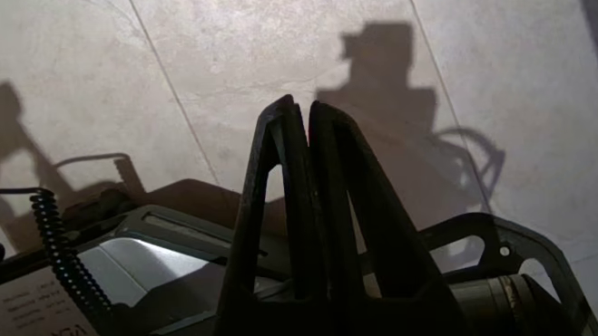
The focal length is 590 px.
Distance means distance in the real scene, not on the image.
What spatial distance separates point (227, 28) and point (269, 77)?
0.257 feet

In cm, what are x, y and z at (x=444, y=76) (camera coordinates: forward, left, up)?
(71.0, -17.2, 11.0)

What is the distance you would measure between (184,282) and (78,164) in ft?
1.047

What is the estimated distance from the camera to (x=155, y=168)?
0.755m

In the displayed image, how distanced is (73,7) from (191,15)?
0.482 feet

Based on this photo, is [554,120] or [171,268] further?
[554,120]

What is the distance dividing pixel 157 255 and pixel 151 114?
271mm

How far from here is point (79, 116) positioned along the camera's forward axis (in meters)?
0.738

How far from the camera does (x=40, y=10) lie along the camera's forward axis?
698 millimetres

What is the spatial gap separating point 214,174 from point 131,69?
169 millimetres

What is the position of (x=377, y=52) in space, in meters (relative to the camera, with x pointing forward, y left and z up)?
(0.704, -0.091, 0.139)

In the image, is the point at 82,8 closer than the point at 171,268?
No

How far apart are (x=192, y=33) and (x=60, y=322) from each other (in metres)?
0.361

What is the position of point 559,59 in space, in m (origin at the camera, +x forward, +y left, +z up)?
(0.700, -0.303, 0.128)

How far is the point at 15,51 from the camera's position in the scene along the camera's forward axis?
714 millimetres

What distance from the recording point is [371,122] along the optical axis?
72.7 centimetres

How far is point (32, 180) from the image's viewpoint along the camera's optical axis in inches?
30.12

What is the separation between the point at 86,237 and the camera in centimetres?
55.0

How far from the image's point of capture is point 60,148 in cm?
75.1

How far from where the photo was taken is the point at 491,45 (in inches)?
27.48
